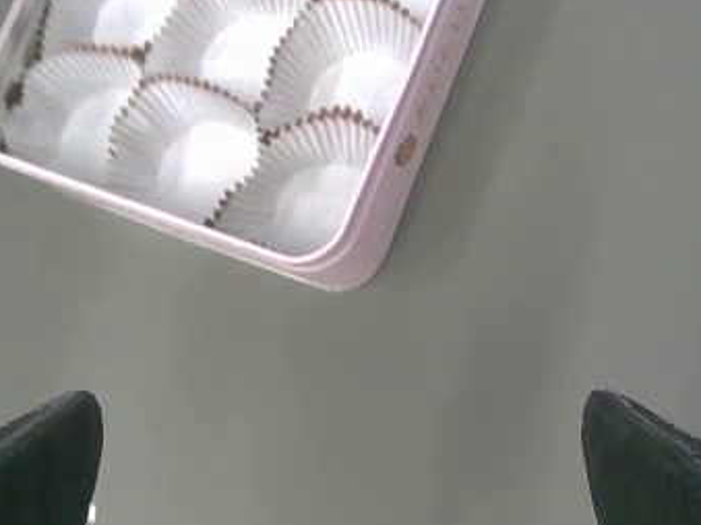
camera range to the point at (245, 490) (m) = 0.337
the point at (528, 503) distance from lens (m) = 0.307
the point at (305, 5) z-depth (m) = 0.342
